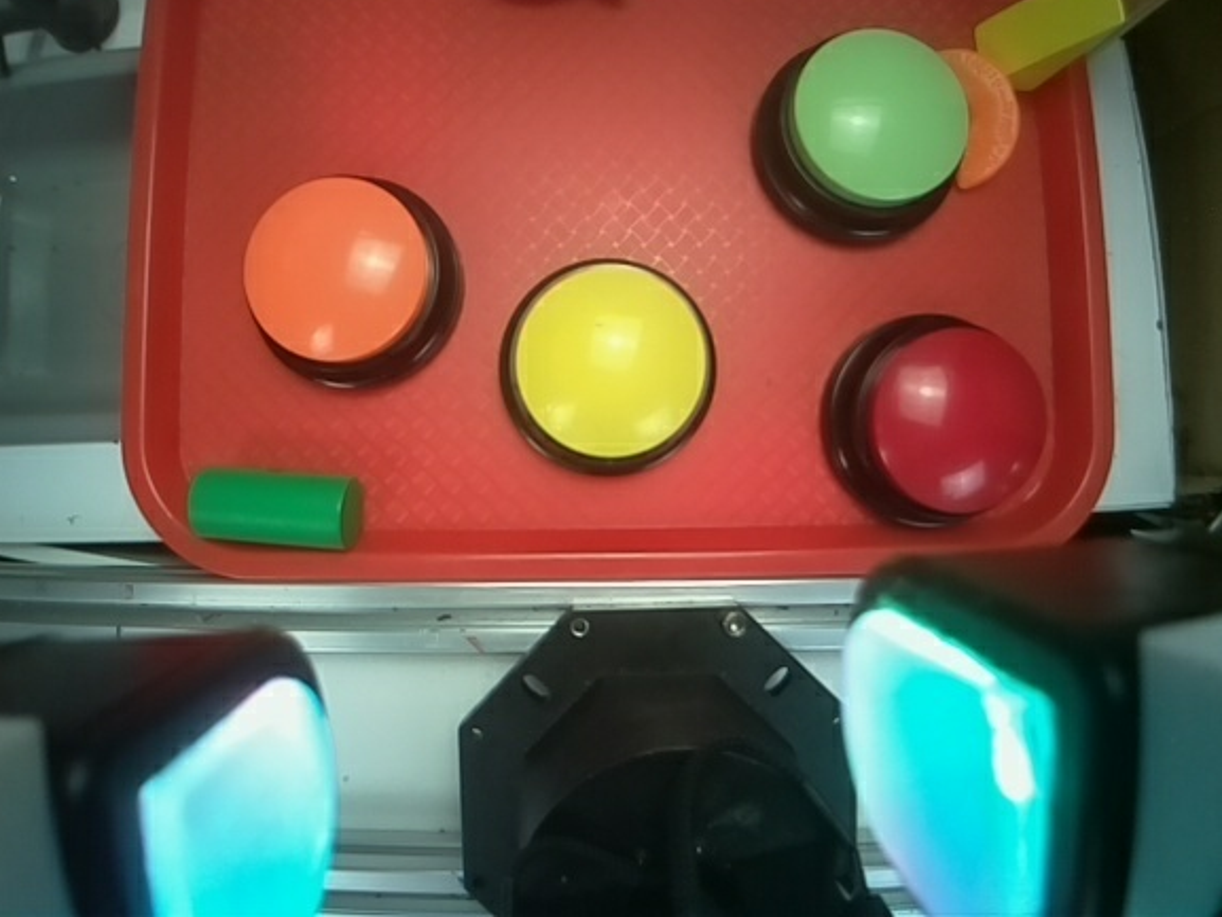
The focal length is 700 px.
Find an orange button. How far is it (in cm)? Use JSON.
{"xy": [339, 265], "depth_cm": 25.5}
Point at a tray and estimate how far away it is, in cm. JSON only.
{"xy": [329, 37], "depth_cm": 30.3}
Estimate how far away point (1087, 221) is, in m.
0.291
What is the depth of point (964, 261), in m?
0.300
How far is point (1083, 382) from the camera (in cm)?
28.9
